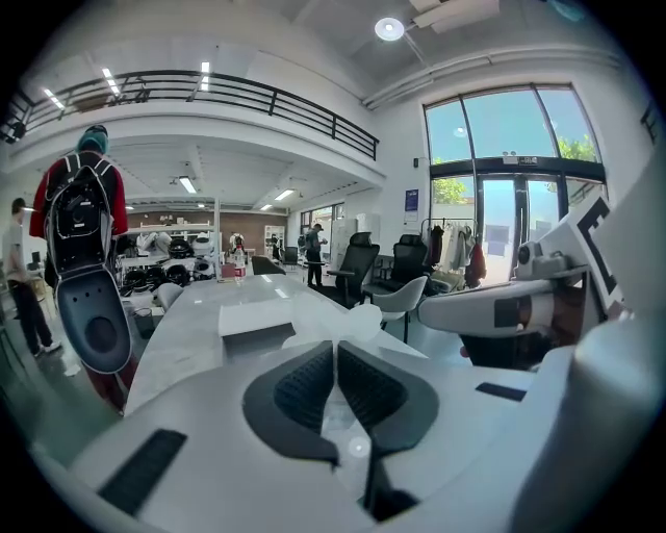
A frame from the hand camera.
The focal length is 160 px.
camera proximity the surface at x=240, y=154 vs the surface at x=359, y=202 ... the surface at x=240, y=154
depth difference (the surface at x=308, y=176 farther than the surface at x=479, y=245) ... 1.58 meters
estimated depth of the surface at x=398, y=149 ... 2.95 meters
larger camera distance the surface at x=259, y=312 or the surface at x=315, y=210 ... the surface at x=315, y=210
Euclidean the surface at x=479, y=245–the surface at x=315, y=210 ... 4.72 meters
